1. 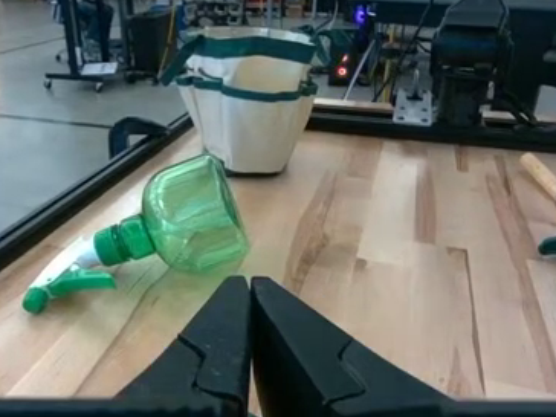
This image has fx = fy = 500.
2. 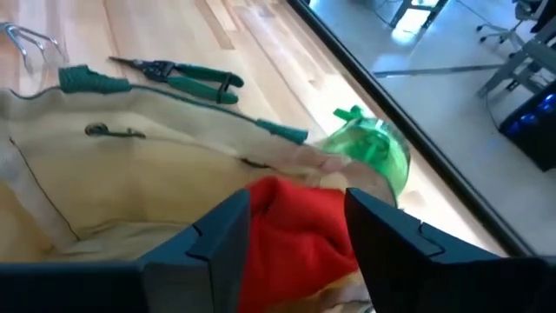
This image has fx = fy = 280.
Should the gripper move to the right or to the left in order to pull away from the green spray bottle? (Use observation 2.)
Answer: left
